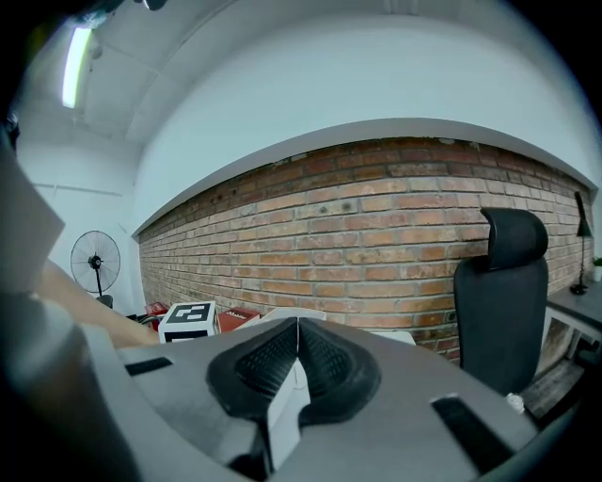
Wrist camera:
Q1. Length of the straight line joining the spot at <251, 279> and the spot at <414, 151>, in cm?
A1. Looks like 83 centimetres.

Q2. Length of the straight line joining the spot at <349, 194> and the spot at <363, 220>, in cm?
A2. Looks like 10 centimetres.

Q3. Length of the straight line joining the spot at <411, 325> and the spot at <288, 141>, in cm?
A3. Looks like 75 centimetres.

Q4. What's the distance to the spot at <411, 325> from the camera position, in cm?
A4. About 38 centimetres from the camera.

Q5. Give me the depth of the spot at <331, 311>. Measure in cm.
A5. Maybe 48 centimetres.

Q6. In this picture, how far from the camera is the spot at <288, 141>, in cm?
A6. It's 40 centimetres away.

